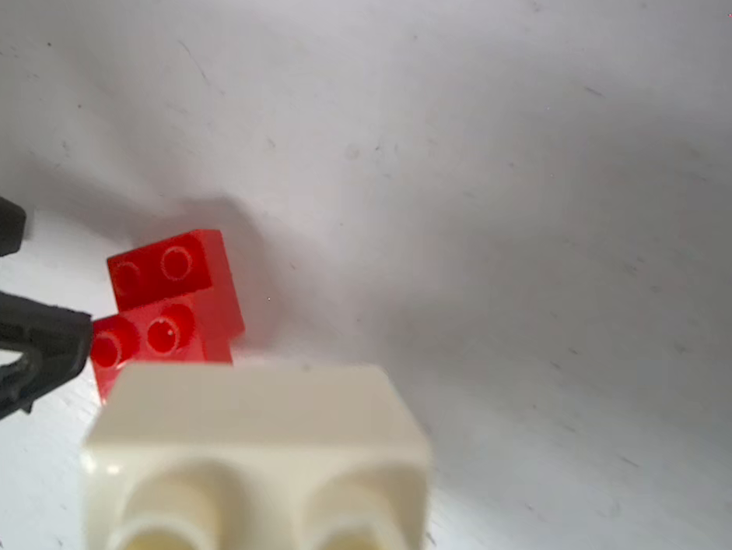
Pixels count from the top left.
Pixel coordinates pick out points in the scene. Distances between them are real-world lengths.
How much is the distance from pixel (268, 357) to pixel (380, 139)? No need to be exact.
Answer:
About 7 cm.
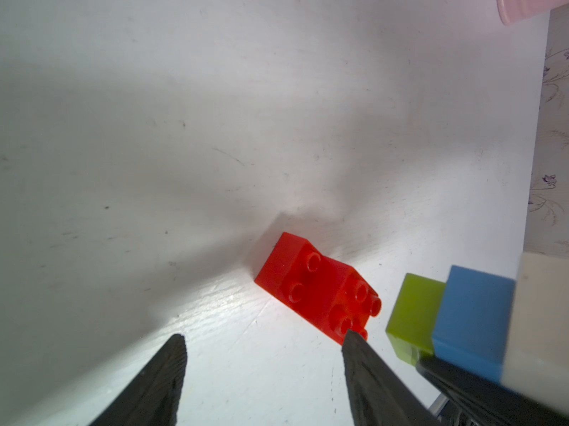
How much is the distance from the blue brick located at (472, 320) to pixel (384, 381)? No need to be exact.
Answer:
About 6 cm.
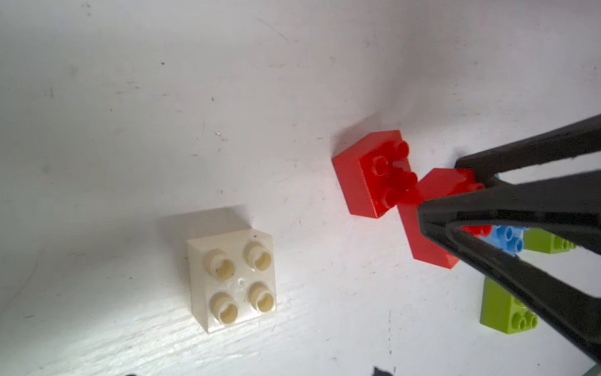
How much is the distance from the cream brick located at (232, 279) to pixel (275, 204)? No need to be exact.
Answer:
About 4 cm.
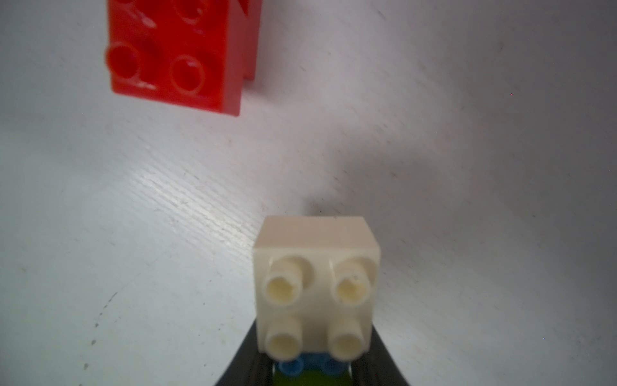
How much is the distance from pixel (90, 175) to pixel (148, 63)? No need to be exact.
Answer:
About 8 cm.
